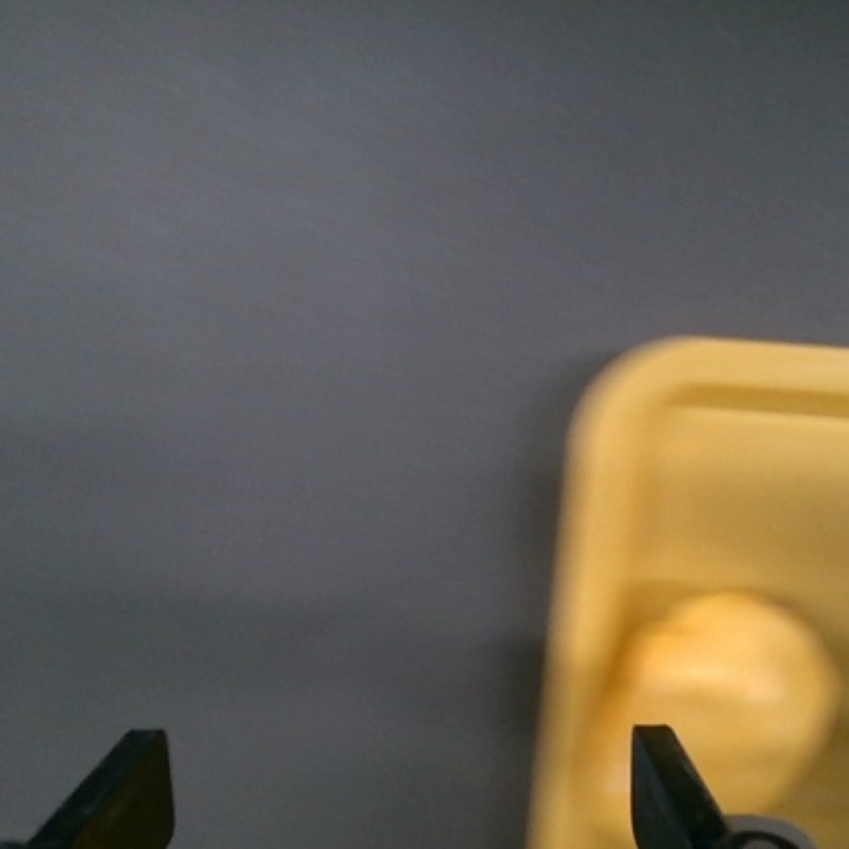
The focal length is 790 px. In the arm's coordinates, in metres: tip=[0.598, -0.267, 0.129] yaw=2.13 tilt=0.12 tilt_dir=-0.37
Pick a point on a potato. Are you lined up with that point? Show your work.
Potato: pixel (723, 686)
Spot straight below the gripper: (459, 591)
Error right in the picture: about 0.089 m
Error up in the picture: about -0.020 m
Picture right, in the arm's axes = (cos(yaw), sin(yaw)) = (cos(2.13), sin(2.13)) = (-0.531, 0.848)
Picture up, in the arm's axes = (-sin(yaw), cos(yaw)) = (-0.848, -0.531)
Move = error right * picture right + error up * picture up = 0.089 * (-0.531, 0.848) + (-0.020) * (-0.848, -0.531) = (-0.030, 0.086) m
New position = tip + move = (0.598, -0.267) + (-0.030, 0.086) = (0.568, -0.181) m
Distance to move = sqrt((-0.030)^2 + 0.086^2) = 0.091 m
Lined up (within 0.02 m)? 0.091 >= 0.02, so no
